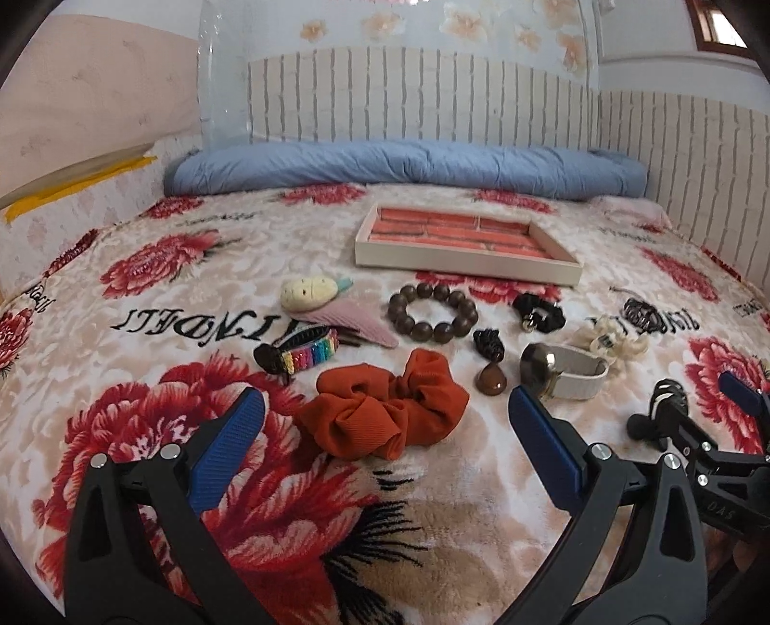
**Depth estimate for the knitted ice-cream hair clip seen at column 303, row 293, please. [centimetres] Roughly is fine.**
27 cm

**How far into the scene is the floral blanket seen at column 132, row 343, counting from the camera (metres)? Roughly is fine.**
0.24 m

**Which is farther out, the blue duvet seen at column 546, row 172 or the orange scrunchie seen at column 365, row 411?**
the blue duvet

